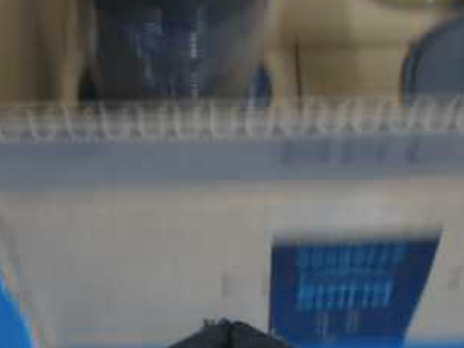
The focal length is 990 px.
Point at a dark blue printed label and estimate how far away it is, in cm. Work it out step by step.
Position in the image: (357, 287)
Edge pixels: (270, 287), (423, 287)
Size in the image = 423 - 270 = 153 px
Actual size ≈ 5.0 cm
Depth = focal length * actual size / size in the image = 990 * 5.0 / 153 = 32.4 cm
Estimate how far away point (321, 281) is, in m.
0.314
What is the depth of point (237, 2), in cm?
30.3
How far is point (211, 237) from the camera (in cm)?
28.7
